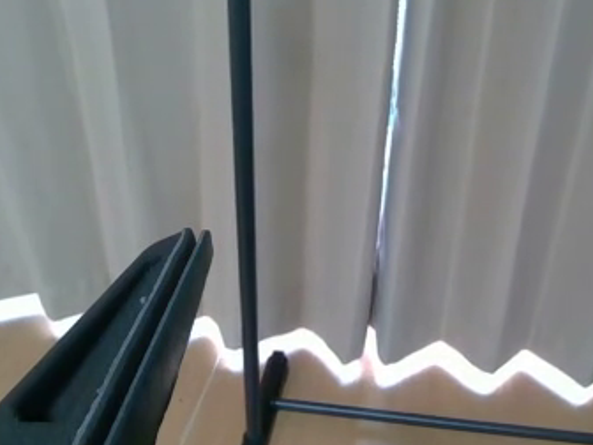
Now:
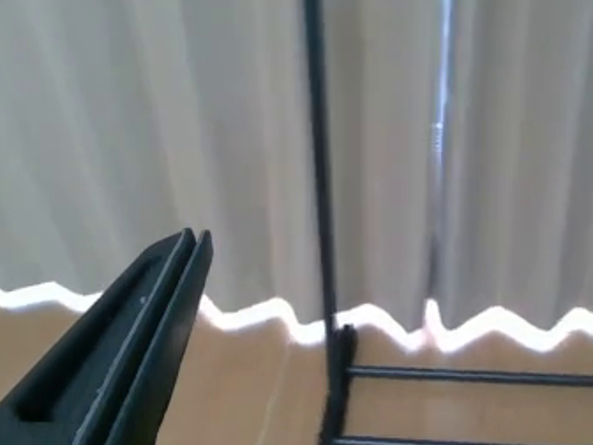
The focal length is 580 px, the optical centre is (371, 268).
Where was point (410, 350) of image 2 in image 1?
[344, 383]
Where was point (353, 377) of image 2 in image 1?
[278, 411]
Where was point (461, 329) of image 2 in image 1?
[400, 363]
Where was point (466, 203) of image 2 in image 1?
[412, 234]
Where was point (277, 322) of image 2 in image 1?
[205, 343]
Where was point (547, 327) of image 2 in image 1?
[491, 369]
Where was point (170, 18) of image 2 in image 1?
[91, 4]
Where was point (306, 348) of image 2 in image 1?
[232, 375]
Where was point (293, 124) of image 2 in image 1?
[227, 134]
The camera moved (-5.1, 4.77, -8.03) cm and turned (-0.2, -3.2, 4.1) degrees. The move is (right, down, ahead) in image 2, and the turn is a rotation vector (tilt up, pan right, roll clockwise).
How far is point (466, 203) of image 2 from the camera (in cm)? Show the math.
In image 1: (412, 234)
Lens distortion: small
Corrected for the turn = (412, 234) rotated by (0.2, 3.2, -4.1) degrees = (442, 228)
Disparity in y = 228 - 203 = 25 px
Pixels from centre = 228 - 268 = -40 px
Depth = (focal length * move down - pixels from centre * move ahead) / disparity = (580 * 4.77 - (-40) * (-8.03)) / 25 = (2766.6 - 321.2) / 25 = 2445.4 / 25 = 97.8 cm
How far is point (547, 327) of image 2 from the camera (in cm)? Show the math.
In image 1: (491, 369)
Lens distortion: small
Corrected for the turn = (491, 369) rotated by (0.2, 3.2, -4.1) degrees = (532, 358)
Disparity in y = 358 - 327 = 31 px
Pixels from centre = 358 - 268 = 90 px
Depth = (focal length * move down - pixels from centre * move ahead) / disparity = (580 * 4.77 - 90 * (-8.03)) / 31 = (2766.6 - (-722.7)) / 31 = 3489.3 / 31 = 112.6 cm
